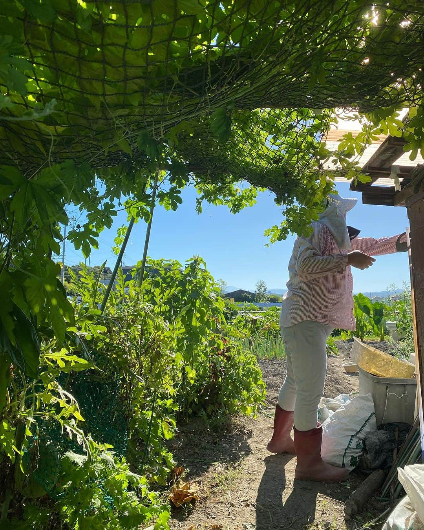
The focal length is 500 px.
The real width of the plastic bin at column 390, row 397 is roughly 0.44 m.
